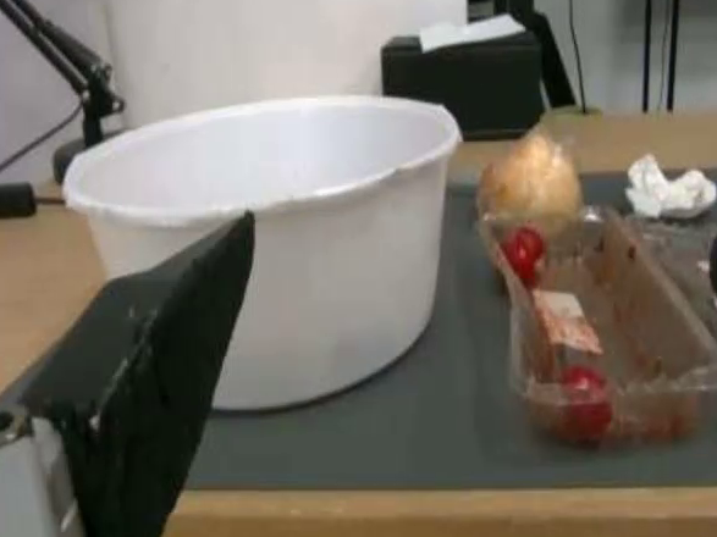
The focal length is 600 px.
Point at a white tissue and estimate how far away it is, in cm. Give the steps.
Location: (656, 198)
Edges: (628, 186), (716, 186)
Size in the image = 716 - 628 = 88 px
Actual size ~ 7.8 cm
Distance from the camera = focal length * actual size / size in the image = 600 * 7.8 / 88 = 53.2 cm
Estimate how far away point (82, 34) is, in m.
0.856
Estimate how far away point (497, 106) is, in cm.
74.3
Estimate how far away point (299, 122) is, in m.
0.470
